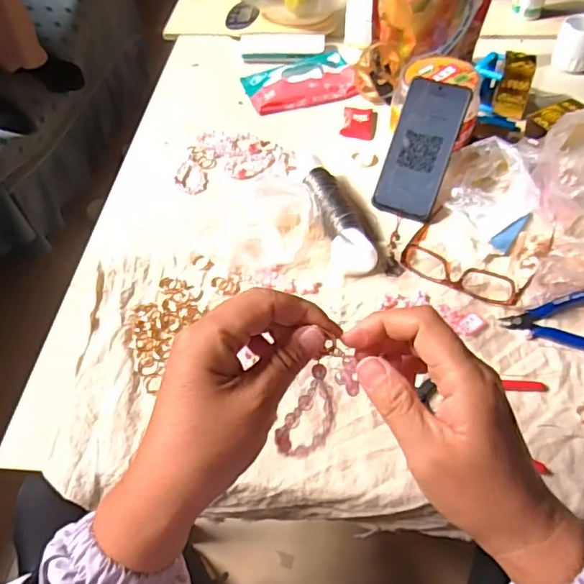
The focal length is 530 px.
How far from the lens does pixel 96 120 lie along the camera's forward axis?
146.5cm

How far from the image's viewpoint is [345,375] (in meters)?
0.308

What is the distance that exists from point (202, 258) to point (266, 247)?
0.075 meters

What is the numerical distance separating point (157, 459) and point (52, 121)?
118.1 cm

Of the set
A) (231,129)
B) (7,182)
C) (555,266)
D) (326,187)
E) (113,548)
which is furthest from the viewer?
(7,182)

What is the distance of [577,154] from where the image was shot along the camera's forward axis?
25.83 inches

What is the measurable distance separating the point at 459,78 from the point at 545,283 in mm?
283

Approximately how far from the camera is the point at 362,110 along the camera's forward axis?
776 millimetres

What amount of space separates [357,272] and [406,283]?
0.054 m

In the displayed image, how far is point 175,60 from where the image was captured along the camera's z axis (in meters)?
0.897

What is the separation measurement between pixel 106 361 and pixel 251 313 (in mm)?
307

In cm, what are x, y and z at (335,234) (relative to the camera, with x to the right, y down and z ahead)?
(5.0, -6.5, 60.6)

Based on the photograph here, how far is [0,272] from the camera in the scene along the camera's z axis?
1.125 m

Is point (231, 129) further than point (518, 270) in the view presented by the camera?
Yes

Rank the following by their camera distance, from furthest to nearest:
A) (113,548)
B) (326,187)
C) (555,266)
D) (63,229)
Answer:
(63,229) > (326,187) > (555,266) > (113,548)

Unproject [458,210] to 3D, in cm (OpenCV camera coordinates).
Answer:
(19.7, -9.7, 63.0)

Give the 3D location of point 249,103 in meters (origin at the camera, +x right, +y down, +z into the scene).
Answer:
(-0.065, -0.285, 0.804)

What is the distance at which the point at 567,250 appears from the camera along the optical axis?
57.4 centimetres

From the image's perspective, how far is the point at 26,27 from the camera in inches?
44.76

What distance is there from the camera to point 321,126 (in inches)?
29.83

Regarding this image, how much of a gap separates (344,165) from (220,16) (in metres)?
0.441

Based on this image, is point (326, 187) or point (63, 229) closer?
point (326, 187)

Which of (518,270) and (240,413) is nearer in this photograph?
(240,413)
